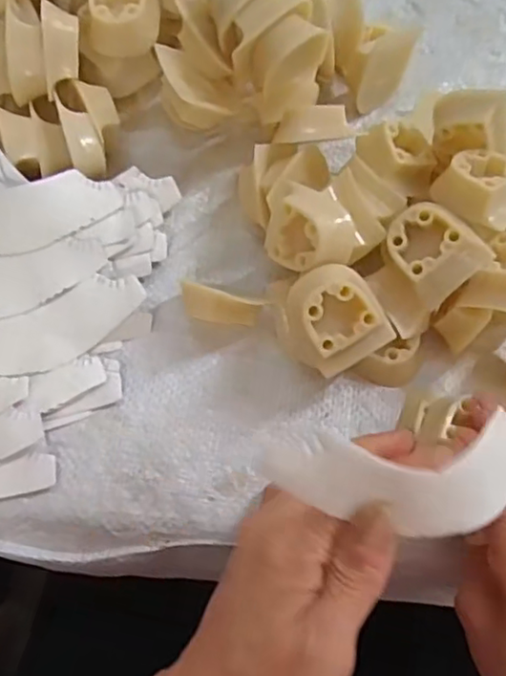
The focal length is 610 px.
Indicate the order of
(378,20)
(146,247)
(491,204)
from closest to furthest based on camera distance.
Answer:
(491,204) < (146,247) < (378,20)

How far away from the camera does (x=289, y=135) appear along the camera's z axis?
320mm

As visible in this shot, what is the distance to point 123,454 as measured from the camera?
11.62 inches

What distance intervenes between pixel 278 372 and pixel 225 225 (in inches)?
3.55

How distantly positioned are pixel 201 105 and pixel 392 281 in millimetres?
130

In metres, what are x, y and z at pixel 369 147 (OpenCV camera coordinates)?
(0.060, -0.097, 0.313)

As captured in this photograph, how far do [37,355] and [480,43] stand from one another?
329 millimetres

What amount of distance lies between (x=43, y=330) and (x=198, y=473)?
105mm

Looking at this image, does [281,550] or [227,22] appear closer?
[281,550]

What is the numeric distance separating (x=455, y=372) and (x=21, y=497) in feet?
0.74

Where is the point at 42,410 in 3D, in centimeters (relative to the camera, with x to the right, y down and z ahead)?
(-10.0, 3.4, 28.7)

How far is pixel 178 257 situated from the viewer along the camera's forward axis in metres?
0.33

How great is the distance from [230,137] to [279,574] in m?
0.25

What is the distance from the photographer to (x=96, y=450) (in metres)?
0.29

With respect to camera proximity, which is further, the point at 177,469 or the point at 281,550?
the point at 177,469

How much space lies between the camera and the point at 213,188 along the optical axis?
34.8cm

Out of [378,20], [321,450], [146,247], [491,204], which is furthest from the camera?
[378,20]

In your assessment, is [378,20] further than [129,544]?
Yes

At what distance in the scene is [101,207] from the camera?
12.15 inches

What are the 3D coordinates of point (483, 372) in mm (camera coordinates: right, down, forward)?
(120, 18, 319)

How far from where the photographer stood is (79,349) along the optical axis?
1.003ft

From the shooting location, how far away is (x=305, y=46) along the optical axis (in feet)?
0.97

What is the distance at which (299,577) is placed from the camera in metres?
0.21
